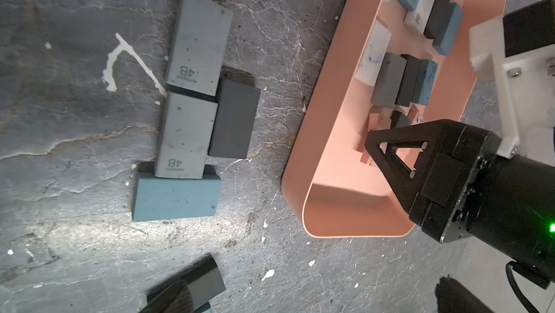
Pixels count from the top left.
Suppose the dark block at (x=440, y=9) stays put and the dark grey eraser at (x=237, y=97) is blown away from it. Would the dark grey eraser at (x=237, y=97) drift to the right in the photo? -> no
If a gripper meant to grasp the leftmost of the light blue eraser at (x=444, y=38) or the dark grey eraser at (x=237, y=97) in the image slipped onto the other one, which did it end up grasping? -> the light blue eraser
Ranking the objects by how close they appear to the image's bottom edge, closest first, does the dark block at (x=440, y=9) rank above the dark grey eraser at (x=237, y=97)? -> no
